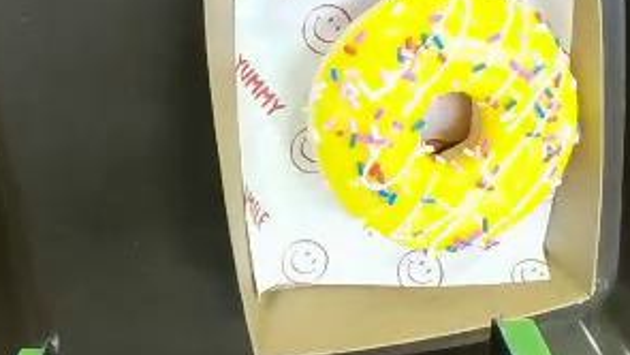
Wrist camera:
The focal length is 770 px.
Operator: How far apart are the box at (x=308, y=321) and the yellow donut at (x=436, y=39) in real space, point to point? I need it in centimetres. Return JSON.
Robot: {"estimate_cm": 11.4}
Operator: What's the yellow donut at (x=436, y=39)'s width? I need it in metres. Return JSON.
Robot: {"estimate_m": 0.091}
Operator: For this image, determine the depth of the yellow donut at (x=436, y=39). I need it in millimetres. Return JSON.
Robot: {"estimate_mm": 242}
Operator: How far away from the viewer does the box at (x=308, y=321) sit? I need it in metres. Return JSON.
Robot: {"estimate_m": 0.277}
